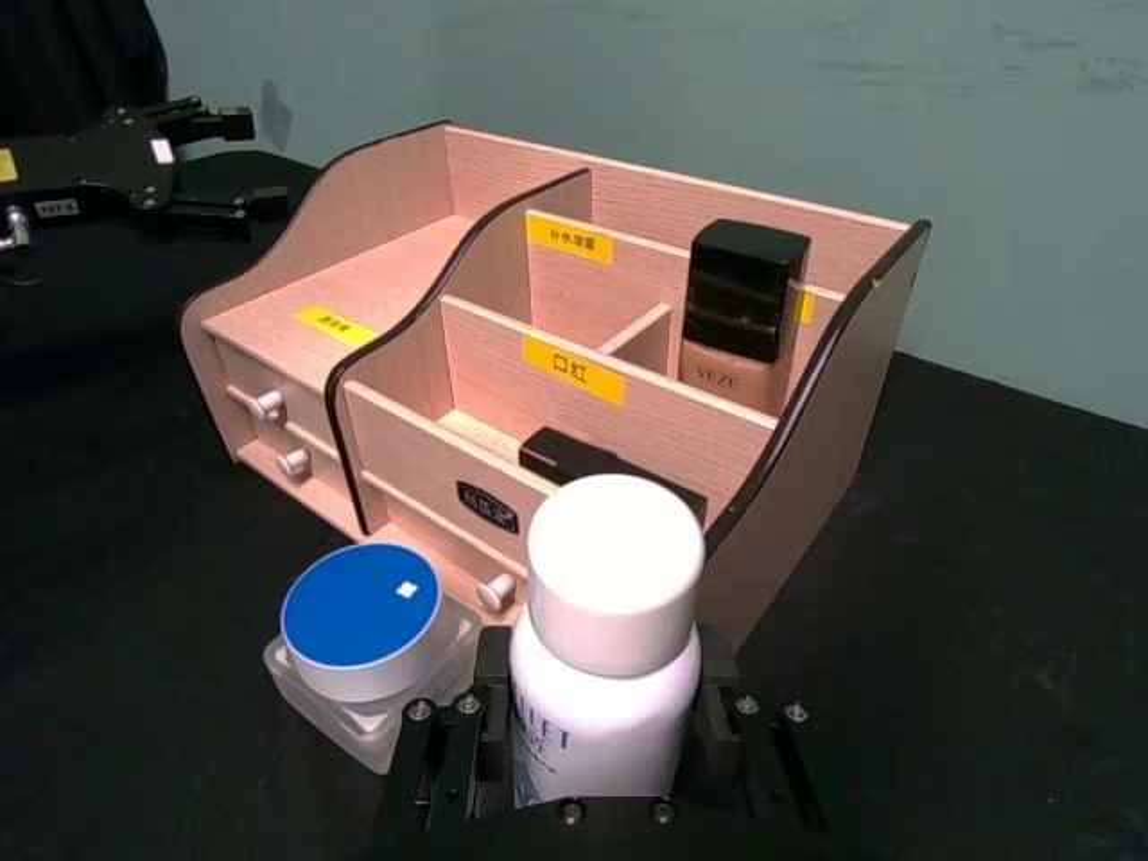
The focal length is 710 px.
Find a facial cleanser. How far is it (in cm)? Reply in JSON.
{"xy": [608, 634], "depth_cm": 12.3}
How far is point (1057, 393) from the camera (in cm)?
42.6
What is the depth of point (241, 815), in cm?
23.8
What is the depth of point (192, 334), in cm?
33.7
